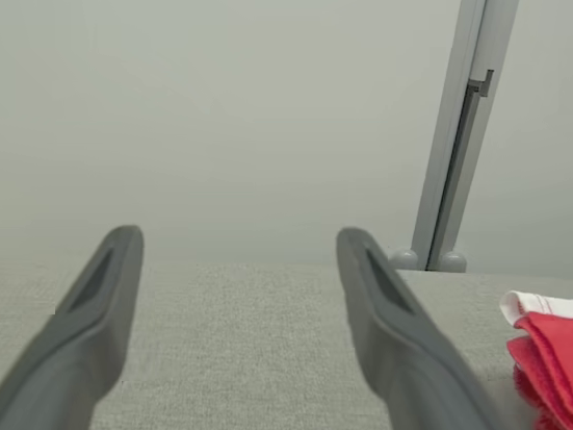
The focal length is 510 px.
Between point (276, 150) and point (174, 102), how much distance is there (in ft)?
0.499

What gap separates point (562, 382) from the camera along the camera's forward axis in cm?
24.1

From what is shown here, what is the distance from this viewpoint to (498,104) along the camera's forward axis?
27.12 inches

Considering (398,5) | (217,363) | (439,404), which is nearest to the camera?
(439,404)

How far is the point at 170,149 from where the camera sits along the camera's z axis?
2.300 ft

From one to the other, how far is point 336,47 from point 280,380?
46.9 cm

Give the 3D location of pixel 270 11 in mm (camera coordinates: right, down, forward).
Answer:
(-19, -254, 631)

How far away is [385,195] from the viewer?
73.7 cm

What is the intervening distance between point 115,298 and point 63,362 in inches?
0.60

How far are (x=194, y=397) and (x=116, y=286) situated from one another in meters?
0.226

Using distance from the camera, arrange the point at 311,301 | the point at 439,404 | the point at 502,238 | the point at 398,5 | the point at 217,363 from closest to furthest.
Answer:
1. the point at 439,404
2. the point at 217,363
3. the point at 311,301
4. the point at 398,5
5. the point at 502,238

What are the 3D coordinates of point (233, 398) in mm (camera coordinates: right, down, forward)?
(-30, 104, 290)

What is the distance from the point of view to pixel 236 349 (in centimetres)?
33.3

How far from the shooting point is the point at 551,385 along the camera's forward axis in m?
0.243

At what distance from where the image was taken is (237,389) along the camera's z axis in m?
0.297

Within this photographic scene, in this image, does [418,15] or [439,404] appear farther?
[418,15]

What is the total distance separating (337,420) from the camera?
0.282 m

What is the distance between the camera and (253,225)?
75.2 centimetres

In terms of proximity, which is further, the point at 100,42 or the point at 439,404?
the point at 100,42

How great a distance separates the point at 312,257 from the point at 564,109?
395mm

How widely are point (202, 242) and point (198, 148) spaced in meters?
0.146

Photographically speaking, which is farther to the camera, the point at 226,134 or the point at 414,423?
the point at 226,134

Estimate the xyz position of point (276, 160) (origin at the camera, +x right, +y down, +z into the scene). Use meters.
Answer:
(-0.014, -0.077, 0.711)
